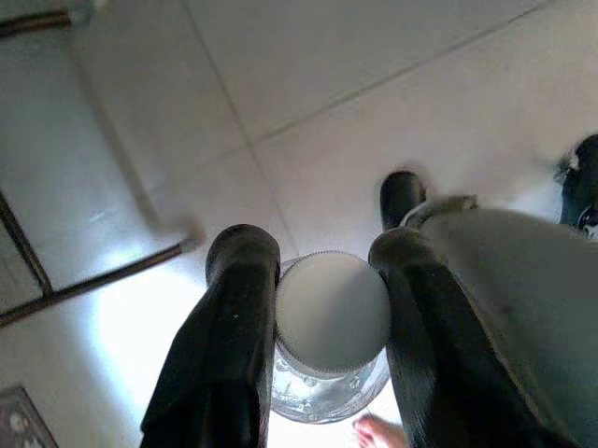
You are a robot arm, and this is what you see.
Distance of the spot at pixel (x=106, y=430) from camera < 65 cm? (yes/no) No
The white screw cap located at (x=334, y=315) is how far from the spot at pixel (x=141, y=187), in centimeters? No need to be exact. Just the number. 68
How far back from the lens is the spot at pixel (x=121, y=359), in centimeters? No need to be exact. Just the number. 81
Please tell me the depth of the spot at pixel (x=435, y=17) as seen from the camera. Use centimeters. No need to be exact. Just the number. 54
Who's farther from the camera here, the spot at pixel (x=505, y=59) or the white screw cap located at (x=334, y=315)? spot at pixel (x=505, y=59)
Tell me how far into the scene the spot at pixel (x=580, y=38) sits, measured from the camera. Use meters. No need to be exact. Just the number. 0.52
